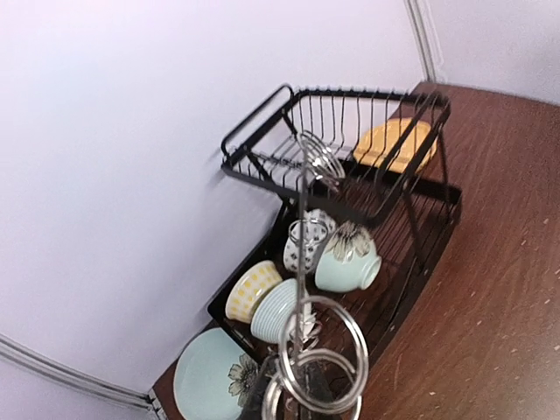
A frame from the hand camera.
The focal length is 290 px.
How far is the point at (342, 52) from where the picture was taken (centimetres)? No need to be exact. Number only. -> 57
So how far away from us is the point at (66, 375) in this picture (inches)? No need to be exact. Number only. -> 15
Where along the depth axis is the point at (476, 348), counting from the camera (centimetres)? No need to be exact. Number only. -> 33
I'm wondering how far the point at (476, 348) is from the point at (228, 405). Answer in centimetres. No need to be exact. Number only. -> 40
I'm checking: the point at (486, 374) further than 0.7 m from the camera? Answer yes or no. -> no
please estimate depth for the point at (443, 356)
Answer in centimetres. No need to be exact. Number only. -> 35
